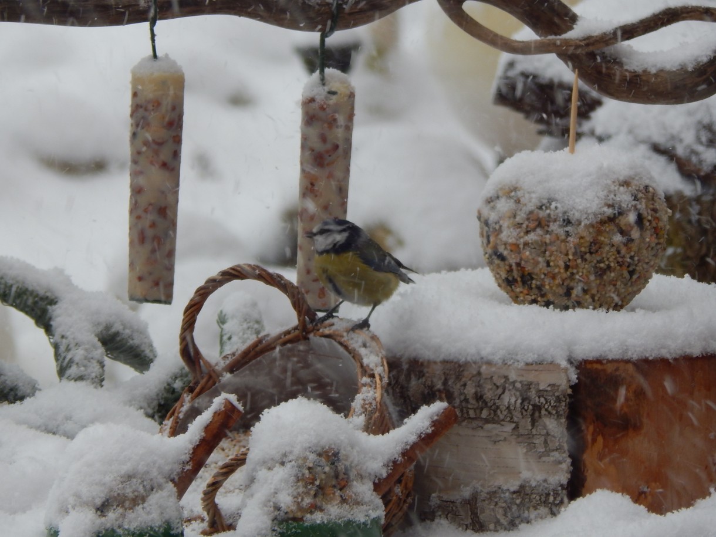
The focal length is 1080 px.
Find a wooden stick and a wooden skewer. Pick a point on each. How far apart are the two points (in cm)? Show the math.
Wooden stick: at (208, 444), depth ≈ 92.3 cm
Wooden skewer: at (573, 112), depth ≈ 129.4 cm
Offset across the image ≈ 51.3 cm
Depth offset = 129.4 − 92.3 = 37.1 cm
Distance = √(offset across the image² + depth offset²) = √(51.3² + 37.1²) = 63.3 cm
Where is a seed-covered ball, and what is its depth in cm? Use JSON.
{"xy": [572, 228], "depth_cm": 123.2}
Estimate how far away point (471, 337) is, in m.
1.18
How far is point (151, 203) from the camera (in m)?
1.24
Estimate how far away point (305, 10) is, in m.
1.22
